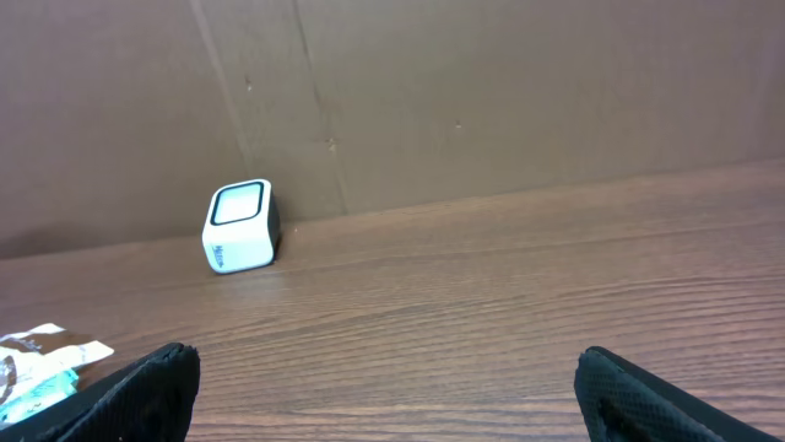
the green packet at (55, 388) lateral offset: 28.6 centimeters left
estimated depth of the green packet at (55, 388): 33.8 centimeters
tool-frame up/down offset to the green packet at (55, 388): 20.1 centimeters down
